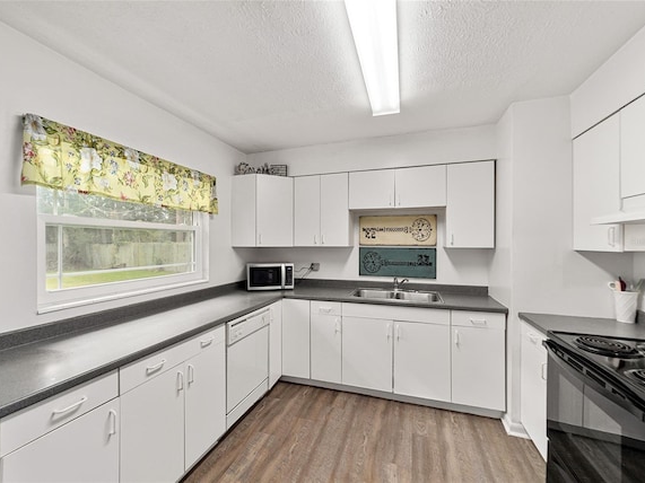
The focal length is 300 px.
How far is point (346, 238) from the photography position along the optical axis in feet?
10.2

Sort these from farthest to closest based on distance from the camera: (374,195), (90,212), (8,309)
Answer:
(374,195) → (90,212) → (8,309)

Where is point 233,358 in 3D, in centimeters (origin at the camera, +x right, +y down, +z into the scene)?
(-66, 85, 215)

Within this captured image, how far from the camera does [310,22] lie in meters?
1.42

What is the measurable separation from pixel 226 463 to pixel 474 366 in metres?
1.94

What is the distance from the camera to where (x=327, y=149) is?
3.27m

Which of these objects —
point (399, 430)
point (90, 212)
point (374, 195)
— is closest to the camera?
point (90, 212)

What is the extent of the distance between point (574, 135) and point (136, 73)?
115 inches

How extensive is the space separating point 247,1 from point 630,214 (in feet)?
6.40

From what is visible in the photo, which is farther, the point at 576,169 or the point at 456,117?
the point at 456,117

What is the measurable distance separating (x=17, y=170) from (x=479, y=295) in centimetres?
349

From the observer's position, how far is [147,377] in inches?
57.3

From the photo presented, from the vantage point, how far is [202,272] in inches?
110

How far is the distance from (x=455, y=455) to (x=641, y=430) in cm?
122

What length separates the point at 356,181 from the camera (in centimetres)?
309

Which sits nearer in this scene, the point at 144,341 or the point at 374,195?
the point at 144,341

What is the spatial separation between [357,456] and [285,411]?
0.72m

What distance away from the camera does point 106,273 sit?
77.9 inches

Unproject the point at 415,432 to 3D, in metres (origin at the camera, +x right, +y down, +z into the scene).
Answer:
(0.67, 1.41, 2.23)

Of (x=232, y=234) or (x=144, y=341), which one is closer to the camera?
(x=144, y=341)

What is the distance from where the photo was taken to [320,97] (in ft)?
7.16

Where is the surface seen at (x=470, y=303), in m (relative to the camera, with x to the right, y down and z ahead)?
(1.23, 0.52, 2.57)

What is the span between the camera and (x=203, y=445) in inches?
72.6
